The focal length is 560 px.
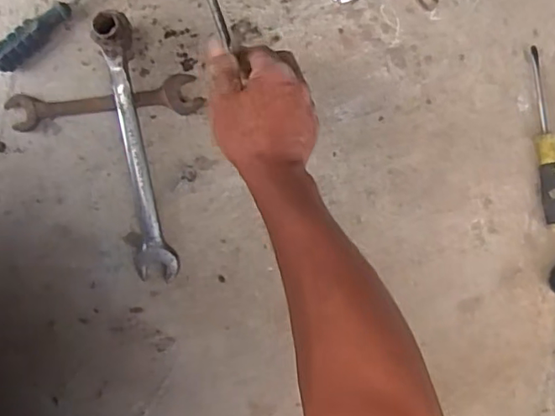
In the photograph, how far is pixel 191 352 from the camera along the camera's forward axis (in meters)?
0.584

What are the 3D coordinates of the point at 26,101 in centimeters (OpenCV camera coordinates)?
(-26.4, -11.3, 58.7)

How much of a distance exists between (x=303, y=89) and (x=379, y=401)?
261 millimetres

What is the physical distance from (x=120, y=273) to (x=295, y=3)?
1.129 feet

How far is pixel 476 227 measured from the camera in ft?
1.954

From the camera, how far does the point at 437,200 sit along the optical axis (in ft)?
1.961

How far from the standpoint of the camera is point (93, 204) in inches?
23.25

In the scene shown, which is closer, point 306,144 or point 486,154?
point 306,144

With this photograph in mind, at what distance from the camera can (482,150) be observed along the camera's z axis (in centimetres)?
60.5

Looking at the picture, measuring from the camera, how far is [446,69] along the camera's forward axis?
61.2 centimetres

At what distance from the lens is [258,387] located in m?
0.583

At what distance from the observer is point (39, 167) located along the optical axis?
23.20 inches

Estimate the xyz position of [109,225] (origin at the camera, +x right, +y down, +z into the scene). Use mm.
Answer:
(-177, 18, 589)

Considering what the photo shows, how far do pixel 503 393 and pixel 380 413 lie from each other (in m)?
0.376

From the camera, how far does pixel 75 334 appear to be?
0.588m

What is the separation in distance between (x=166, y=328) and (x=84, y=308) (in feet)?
0.294

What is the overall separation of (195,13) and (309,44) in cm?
12.8

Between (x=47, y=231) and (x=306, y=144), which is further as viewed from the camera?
(x=47, y=231)

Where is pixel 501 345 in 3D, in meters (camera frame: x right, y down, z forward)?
(0.233, 0.143, 0.590)

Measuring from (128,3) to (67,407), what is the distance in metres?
0.436
